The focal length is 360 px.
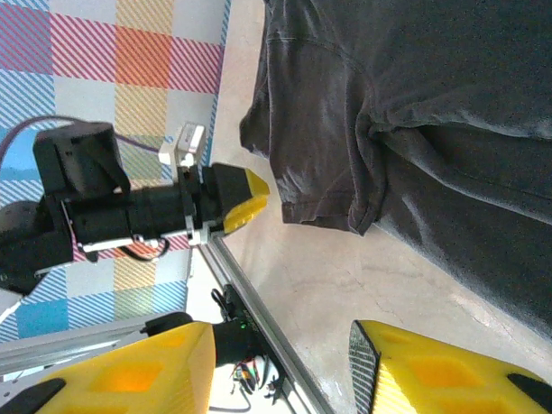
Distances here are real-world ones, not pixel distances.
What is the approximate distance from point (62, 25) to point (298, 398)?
0.615 m

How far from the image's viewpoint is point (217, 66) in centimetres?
65.0

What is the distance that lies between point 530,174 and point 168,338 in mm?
214

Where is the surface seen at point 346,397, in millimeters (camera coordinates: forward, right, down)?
(359, 72, 194)

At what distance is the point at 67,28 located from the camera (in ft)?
1.703

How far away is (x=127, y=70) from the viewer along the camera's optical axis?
1.912 feet

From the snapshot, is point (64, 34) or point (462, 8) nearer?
point (462, 8)

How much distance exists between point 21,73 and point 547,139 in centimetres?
63.7

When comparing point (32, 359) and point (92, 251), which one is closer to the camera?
point (92, 251)

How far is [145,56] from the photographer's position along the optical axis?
586mm

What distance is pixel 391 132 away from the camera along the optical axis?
10.34 inches

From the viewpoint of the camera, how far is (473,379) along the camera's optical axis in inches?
2.44

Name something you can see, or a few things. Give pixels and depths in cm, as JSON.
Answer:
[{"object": "t-shirt", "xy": [425, 96], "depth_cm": 23.6}]

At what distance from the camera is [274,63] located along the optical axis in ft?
1.269

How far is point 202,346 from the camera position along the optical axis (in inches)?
3.18

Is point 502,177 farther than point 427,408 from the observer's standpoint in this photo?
Yes

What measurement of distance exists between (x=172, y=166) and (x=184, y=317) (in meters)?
0.234

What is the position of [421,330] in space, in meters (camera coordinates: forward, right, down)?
(0.276, 0.114, 0.097)
